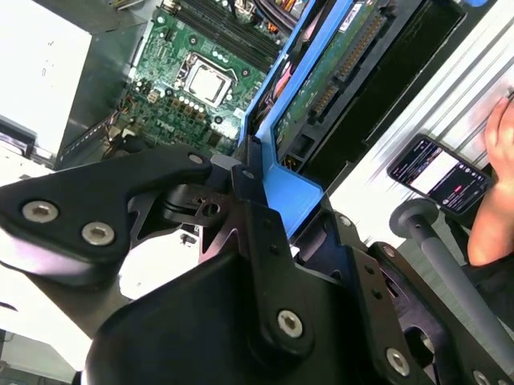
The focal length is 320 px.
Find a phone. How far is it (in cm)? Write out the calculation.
Position in the image: (426, 168)
Endpoints: (426, 197), (454, 153)
Apparent size = √((454 − 426)² + (197 − 153)²) = 52 px
Physical size ≈ 8.0 cm
Depth = focal length × physical size / apparent size = 320 × 8.0 / 52 = 49.2 cm
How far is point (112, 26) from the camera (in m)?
0.306
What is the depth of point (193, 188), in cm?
10.4
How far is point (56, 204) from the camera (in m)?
0.068
